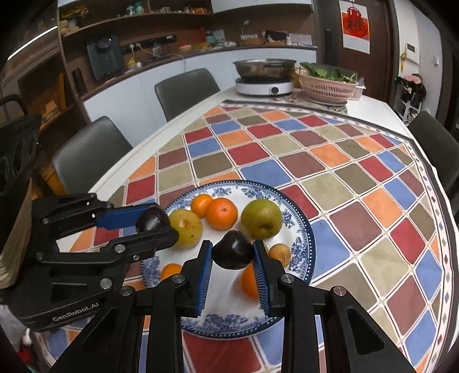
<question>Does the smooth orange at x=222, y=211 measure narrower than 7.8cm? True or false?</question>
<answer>true</answer>
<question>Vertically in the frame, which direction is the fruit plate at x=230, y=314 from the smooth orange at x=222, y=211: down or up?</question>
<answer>down</answer>
